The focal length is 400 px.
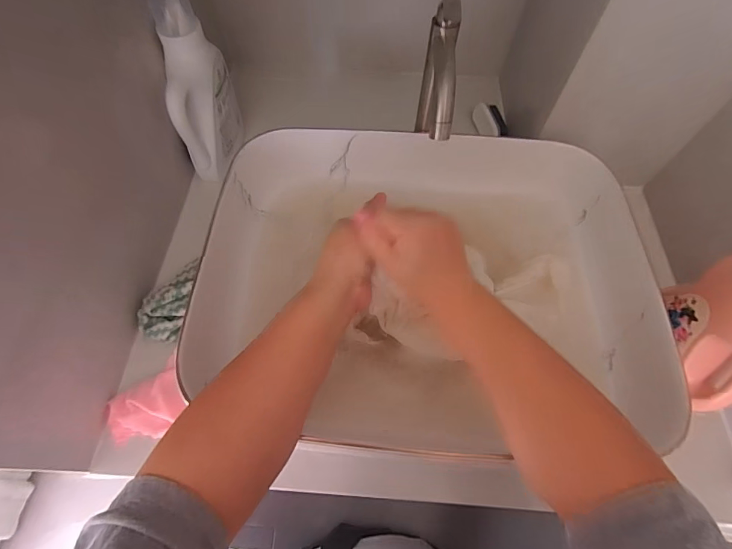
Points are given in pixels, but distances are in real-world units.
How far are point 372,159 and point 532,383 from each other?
0.373 meters

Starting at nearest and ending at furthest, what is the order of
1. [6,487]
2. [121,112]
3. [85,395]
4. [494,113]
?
[121,112], [85,395], [494,113], [6,487]

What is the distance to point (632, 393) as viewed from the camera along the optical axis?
0.445 meters

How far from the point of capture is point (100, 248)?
1.972ft

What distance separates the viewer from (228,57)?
2.489 ft

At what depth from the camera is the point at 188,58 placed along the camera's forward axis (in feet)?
1.665

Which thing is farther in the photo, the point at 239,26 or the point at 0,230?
the point at 239,26

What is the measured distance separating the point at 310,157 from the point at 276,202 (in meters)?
0.081

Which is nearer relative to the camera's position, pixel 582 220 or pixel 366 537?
pixel 366 537

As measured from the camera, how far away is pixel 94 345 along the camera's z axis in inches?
24.64

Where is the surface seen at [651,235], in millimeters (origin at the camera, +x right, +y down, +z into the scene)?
(459, -66, 653)

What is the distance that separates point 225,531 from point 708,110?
72.5cm

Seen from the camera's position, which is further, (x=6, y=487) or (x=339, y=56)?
(x=6, y=487)

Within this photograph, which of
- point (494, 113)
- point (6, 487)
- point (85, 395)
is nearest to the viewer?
point (85, 395)

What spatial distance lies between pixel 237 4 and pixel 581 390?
80.3 centimetres

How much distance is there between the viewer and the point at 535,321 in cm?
51.1

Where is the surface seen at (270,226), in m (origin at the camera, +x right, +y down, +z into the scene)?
(-0.141, -0.072, 0.582)

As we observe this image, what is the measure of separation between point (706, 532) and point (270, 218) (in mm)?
534

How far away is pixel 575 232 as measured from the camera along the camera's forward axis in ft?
1.820

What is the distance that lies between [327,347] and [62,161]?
17.29 inches

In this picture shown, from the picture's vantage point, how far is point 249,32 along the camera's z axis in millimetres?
740

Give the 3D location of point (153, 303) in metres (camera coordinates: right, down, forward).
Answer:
(-0.278, 0.036, 0.521)

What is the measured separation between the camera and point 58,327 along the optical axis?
1.841ft
